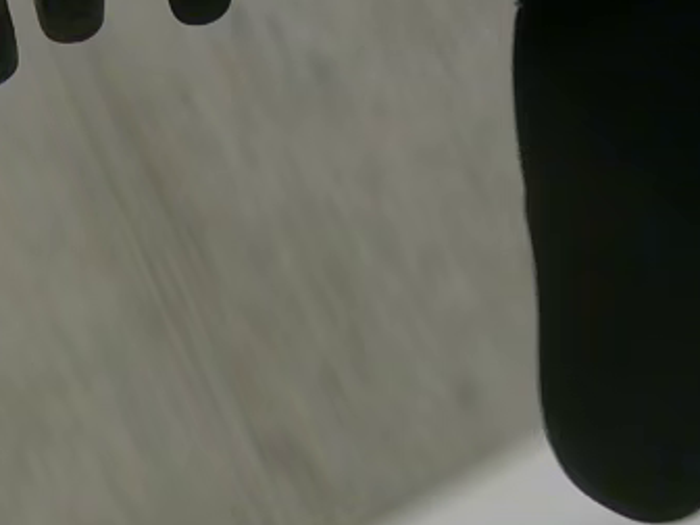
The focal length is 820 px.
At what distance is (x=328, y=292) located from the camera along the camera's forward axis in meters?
0.730

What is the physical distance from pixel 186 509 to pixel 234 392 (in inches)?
4.17

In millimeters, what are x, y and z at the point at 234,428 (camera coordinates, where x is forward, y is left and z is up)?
(683, 98, -141)

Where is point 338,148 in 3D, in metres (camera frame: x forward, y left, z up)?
(0.747, 0.012, 0.100)

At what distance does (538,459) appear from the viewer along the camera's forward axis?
753mm

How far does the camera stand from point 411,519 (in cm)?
72.2

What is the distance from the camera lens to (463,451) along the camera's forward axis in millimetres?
768

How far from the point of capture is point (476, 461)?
0.772m

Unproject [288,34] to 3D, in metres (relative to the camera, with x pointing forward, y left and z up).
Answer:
(0.739, 0.056, 0.200)

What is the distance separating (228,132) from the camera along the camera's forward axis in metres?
0.707

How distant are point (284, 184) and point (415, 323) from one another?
0.175m

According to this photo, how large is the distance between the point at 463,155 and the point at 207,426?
0.348 metres

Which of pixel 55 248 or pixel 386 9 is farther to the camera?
pixel 386 9

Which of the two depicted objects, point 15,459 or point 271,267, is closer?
point 15,459

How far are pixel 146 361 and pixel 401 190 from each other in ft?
0.918

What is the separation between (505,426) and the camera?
0.788 meters

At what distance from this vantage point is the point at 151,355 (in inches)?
25.99

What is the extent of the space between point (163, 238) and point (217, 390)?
136 millimetres

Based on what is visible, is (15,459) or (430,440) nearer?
(15,459)

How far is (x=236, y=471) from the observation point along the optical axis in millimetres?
679

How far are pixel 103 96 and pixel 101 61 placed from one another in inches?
1.16
